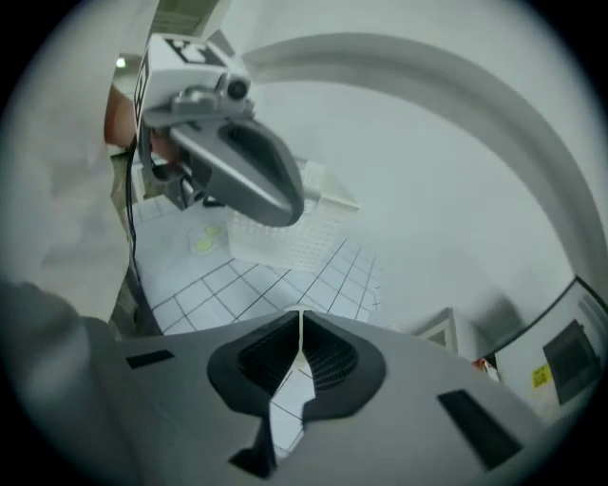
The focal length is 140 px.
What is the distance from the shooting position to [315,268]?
1.199 ft

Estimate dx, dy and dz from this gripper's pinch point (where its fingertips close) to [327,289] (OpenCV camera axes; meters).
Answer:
(0.069, 0.077, 0.250)

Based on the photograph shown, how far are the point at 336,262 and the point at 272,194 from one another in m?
0.396

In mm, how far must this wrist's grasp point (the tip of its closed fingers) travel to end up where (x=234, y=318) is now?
204

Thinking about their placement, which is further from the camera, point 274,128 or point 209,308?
point 274,128

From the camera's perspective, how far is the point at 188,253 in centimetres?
30.2

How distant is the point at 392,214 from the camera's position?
52.3 cm

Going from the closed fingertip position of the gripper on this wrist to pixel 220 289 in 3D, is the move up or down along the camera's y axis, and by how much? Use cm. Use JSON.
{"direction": "down", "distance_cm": 5.3}

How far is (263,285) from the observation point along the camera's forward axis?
312 mm

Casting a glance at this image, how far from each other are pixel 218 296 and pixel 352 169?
0.644 m

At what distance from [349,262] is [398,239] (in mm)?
273

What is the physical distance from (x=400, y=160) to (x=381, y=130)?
5.46 inches

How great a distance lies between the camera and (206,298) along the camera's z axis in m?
0.243

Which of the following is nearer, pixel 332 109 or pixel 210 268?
pixel 210 268

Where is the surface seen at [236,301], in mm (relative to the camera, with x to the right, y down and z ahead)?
(-137, 127, 262)

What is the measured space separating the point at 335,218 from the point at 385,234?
0.429m

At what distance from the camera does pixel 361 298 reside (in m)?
0.361

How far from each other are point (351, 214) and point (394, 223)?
1.301 ft

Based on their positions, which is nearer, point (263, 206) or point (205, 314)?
point (263, 206)

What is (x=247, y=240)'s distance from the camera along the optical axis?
11.62 inches

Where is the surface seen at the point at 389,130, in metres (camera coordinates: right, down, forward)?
(0.321, -0.408, 0.408)

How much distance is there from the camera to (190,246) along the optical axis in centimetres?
32.1

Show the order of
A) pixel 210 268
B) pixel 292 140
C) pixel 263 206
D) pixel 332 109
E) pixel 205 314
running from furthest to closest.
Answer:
pixel 292 140
pixel 332 109
pixel 210 268
pixel 205 314
pixel 263 206

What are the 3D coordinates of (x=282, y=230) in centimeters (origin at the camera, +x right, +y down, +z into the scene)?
(-4.1, -1.8, 27.8)

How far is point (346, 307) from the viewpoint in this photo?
32.7 centimetres

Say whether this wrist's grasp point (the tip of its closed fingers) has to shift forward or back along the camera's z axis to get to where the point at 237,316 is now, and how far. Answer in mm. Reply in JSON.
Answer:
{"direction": "forward", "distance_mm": 133}

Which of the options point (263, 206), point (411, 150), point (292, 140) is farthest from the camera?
point (292, 140)
